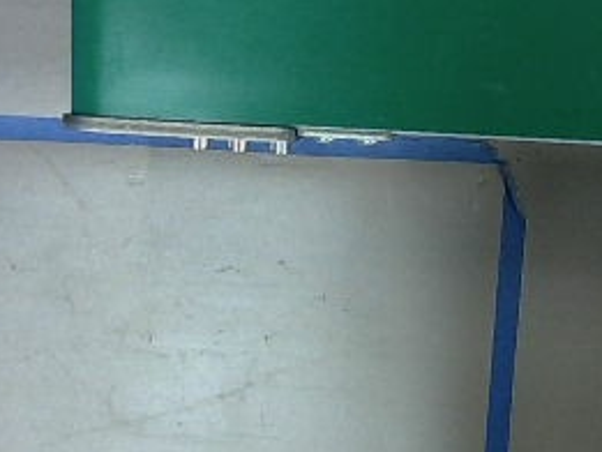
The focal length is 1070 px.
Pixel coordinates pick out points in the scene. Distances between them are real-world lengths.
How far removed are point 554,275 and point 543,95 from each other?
4.10 inches

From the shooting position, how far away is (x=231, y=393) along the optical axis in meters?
0.463

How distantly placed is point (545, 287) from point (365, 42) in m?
0.141

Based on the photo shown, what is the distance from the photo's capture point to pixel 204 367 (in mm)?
463

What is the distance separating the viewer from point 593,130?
36.4cm

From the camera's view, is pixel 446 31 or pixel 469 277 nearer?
pixel 446 31

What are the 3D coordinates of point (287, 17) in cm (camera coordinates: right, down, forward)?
(-0.4, -7.1, 37.0)

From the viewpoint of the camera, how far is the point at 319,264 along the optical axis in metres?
0.452

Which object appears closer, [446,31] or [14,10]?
[446,31]

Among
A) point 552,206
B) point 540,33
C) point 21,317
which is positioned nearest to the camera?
point 540,33

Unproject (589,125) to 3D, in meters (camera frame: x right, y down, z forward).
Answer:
(0.100, -0.035, 0.364)

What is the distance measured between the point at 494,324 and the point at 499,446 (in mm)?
54

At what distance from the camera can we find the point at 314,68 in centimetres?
37.2

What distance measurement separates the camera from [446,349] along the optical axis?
452 millimetres

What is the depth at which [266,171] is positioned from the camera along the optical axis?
17.65 inches

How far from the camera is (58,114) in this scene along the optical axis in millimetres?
453

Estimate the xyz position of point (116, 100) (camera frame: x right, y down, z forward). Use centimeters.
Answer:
(-6.3, -4.3, 37.9)

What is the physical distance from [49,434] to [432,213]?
19.1cm

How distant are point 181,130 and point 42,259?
11.7 centimetres

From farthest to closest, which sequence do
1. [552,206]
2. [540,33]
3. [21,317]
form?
[21,317] > [552,206] > [540,33]

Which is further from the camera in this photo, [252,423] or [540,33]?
[252,423]

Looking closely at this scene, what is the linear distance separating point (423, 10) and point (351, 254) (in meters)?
0.122

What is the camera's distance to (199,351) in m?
0.462
